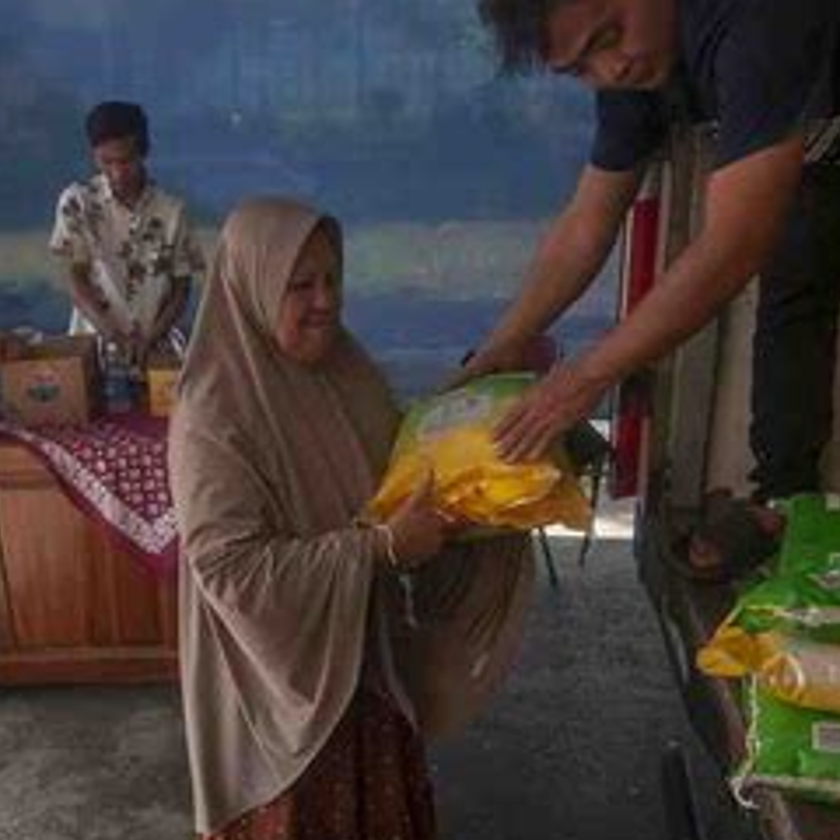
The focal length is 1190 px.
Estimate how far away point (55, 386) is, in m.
3.479
